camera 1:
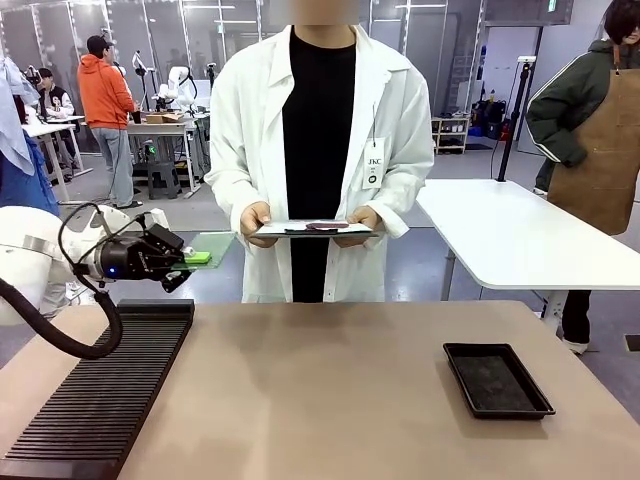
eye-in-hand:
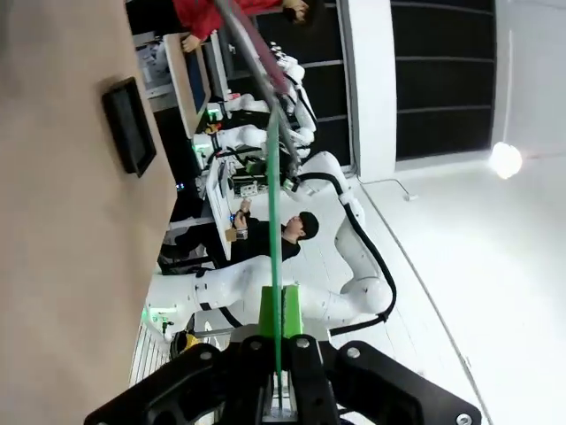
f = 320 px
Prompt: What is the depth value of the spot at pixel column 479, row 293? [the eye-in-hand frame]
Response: ~9.7 ft

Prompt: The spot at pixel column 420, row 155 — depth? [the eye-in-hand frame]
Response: ~17.1 ft

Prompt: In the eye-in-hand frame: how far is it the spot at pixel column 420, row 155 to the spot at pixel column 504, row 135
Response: ~5.5 ft

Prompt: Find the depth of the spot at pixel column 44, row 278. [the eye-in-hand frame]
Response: ~1.0 ft

